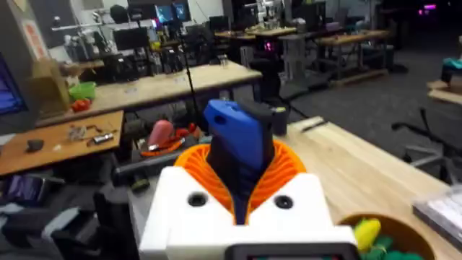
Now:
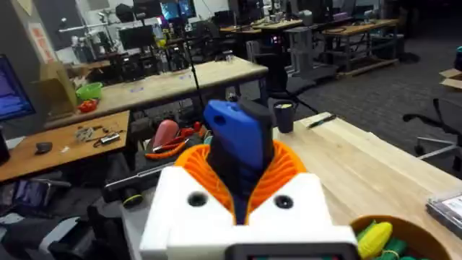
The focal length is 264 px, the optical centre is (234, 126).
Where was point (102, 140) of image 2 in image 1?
[96, 139]
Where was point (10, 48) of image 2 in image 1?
[2, 44]
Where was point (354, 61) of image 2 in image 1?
[345, 70]
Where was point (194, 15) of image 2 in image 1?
[189, 19]
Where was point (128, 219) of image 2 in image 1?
[135, 205]
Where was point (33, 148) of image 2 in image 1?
[24, 145]
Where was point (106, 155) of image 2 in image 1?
[98, 155]
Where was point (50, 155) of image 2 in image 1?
[41, 153]
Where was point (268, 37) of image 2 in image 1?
[262, 44]
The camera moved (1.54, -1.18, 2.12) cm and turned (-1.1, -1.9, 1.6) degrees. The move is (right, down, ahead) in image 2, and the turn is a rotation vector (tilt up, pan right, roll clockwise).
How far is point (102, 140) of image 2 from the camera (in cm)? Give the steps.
In image 1: (96, 139)
Lens distortion: small
Corrected for the turn = (96, 139) rotated by (1.1, 1.9, -1.6) degrees = (107, 137)
Disparity in x = 107 - 102 = 5 px, too small to triangulate
Estimated depth ≈ 147.8 cm
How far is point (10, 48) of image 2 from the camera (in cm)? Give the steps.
In image 1: (2, 44)
Lens distortion: small
Corrected for the turn = (2, 44) rotated by (1.1, 1.9, -1.6) degrees = (14, 47)
Disparity in x = 14 - 10 = 4 px, too small to triangulate
Estimated depth ≈ 232.8 cm
